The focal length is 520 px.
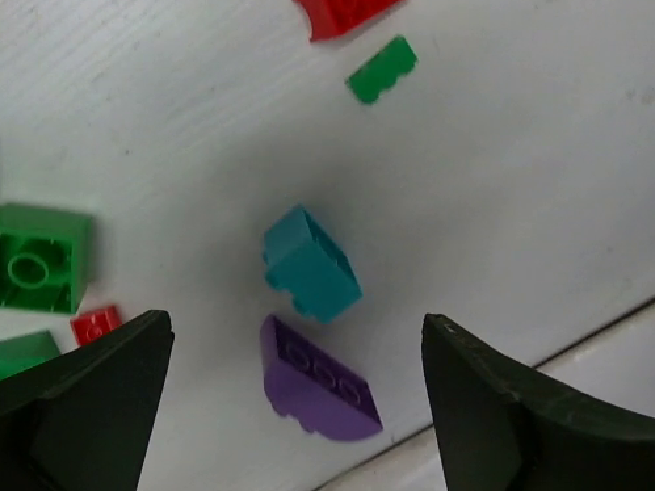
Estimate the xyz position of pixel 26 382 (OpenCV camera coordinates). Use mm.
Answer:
(-54, 25, 89)

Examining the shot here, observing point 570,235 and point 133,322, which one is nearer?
point 133,322

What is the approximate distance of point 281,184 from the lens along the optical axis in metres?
0.198

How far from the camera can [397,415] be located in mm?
262

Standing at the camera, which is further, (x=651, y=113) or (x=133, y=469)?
(x=651, y=113)

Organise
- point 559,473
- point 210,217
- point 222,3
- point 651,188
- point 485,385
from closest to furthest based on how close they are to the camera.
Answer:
point 559,473 < point 485,385 < point 222,3 < point 210,217 < point 651,188

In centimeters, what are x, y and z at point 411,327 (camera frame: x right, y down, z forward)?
(3.9, 3.8, 23.9)

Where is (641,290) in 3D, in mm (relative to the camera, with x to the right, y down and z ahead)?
(153, 22, 253)

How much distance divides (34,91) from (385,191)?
0.424 ft

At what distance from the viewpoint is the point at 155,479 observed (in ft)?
0.831

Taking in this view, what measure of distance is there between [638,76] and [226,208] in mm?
168

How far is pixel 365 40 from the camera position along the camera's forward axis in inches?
7.12

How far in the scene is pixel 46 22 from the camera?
0.530 feet

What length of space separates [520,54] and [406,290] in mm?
103

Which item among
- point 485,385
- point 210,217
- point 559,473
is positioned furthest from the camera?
point 210,217

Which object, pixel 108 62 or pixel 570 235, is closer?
pixel 108 62

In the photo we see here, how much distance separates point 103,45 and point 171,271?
0.280 feet

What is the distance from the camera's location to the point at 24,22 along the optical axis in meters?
0.160

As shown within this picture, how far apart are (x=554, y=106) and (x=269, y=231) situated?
4.76 inches

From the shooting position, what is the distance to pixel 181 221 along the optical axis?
19.7cm

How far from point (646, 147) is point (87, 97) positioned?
0.719 ft

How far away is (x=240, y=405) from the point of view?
0.792 ft

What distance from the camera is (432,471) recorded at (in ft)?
0.921
